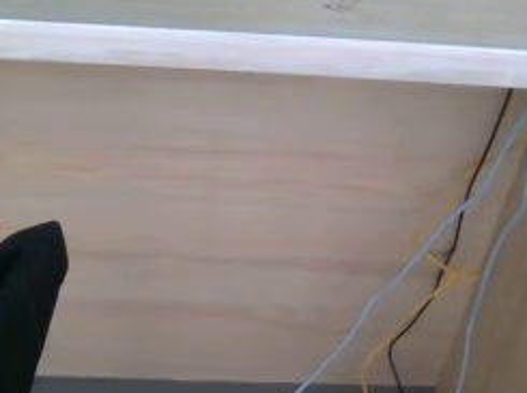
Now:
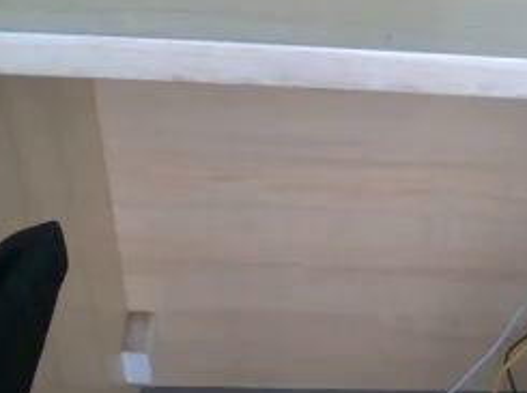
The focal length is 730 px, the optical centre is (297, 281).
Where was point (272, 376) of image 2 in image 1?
[161, 367]
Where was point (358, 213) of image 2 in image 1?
[215, 202]
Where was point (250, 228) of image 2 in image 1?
[111, 216]
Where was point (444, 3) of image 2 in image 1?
out of view
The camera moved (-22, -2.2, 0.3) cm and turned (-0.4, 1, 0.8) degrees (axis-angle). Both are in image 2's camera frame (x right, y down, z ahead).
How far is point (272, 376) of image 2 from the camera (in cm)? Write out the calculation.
In image 1: (161, 367)
Lens distortion: small
Corrected for the turn = (161, 367) rotated by (0.4, -1, -0.8) degrees = (149, 364)
Disparity in x = 149 - 272 = -123 px
Pixels from centre = 149 - 297 = -148 px
Depth = (focal length * move right - pixels from centre * move ahead) / disparity = (730 * (-22) - (-148) * 0.3) / (-123) = (-16060 - (-44.4)) / (-123) = -16015.6 / (-123) = 130.2 cm
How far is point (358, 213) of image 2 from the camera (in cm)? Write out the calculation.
In image 1: (215, 202)
Lens distortion: small
Corrected for the turn = (215, 202) rotated by (0.4, -1, -0.8) degrees = (201, 198)
Disparity in x = 201 - 358 = -157 px
Pixels from centre = 201 - 297 = -96 px
Depth = (focal length * move right - pixels from centre * move ahead) / disparity = (730 * (-22) - (-96) * 0.3) / (-157) = (-16060 - (-28.8)) / (-157) = -16031.2 / (-157) = 102.1 cm
